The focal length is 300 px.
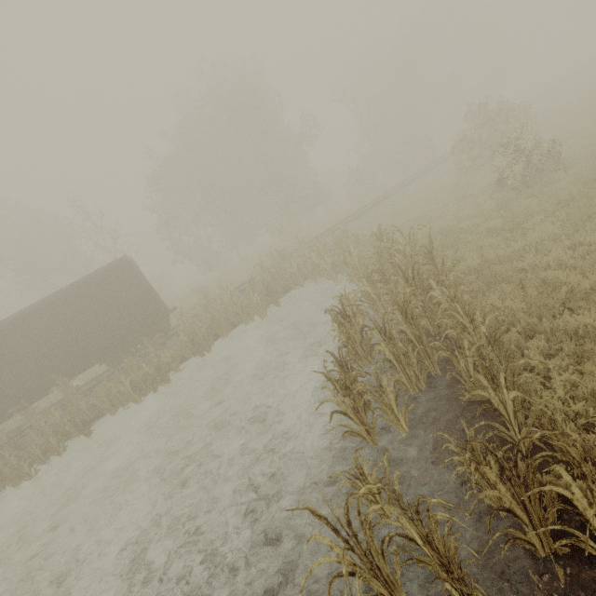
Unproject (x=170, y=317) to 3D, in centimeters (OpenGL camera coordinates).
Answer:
(-942, -142, -2209)

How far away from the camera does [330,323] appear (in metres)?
10.5

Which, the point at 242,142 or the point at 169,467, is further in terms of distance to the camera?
the point at 242,142

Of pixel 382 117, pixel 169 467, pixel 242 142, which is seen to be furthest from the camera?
pixel 382 117

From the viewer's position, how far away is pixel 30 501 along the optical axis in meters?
10.4

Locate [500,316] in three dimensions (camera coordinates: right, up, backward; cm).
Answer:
(422, -38, -621)

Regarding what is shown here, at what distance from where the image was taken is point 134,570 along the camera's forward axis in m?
5.70

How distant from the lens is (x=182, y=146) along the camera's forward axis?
84.9 ft

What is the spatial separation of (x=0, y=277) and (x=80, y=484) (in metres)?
34.3

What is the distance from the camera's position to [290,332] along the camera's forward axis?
37.9 feet

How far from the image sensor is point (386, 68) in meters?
32.9

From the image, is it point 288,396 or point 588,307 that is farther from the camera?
point 288,396

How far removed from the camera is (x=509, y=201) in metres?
10.5

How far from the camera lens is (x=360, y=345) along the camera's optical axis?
704cm

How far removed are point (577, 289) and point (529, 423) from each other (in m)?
3.23

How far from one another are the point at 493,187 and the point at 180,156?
24.7 m

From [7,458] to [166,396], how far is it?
6132 millimetres

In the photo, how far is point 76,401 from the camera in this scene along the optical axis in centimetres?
1307

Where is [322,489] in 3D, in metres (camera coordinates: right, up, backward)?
(0.42, -3.28, -5.11)

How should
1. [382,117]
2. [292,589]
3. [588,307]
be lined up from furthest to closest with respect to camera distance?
[382,117] > [588,307] > [292,589]
